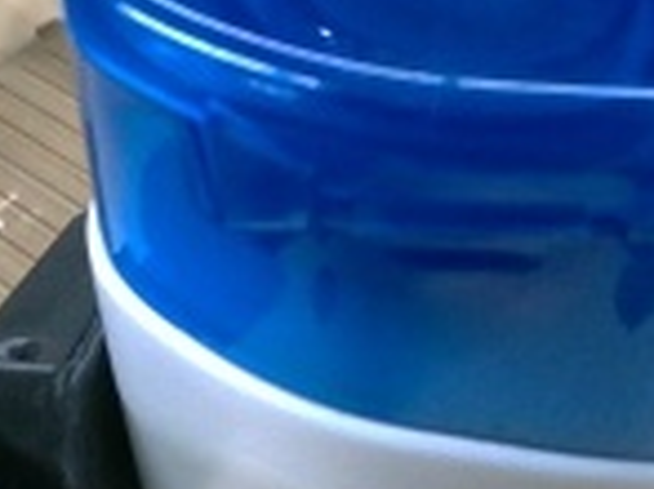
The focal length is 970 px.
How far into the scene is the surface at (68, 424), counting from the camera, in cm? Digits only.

7.0

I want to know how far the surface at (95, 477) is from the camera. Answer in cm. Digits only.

7.5

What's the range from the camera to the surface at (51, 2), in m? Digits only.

0.318

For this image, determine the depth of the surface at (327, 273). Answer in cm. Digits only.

5.7

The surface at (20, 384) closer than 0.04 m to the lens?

no

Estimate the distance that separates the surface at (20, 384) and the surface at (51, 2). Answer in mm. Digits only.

273

